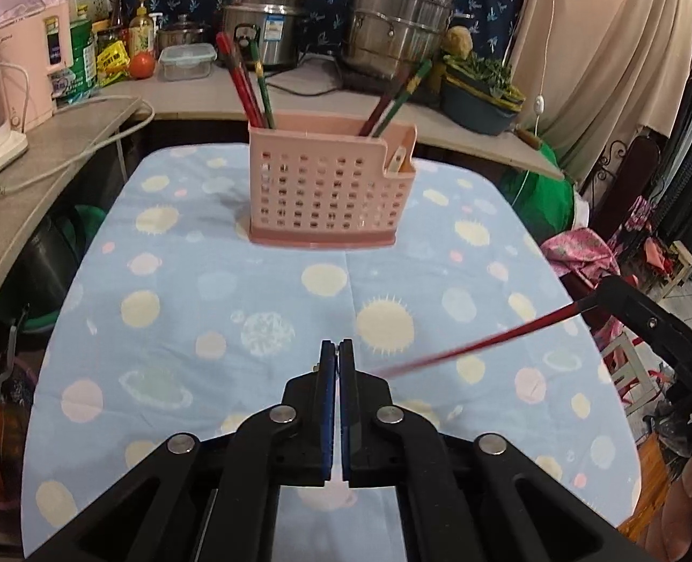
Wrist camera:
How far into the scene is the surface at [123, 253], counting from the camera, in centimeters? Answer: 32.9cm.
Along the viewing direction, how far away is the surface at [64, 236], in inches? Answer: 18.4in.
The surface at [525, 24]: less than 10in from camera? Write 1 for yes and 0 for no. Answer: 0
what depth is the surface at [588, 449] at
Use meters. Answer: 0.266m.
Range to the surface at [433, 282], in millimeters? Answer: 388mm.
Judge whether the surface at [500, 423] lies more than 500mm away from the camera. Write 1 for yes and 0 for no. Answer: 0
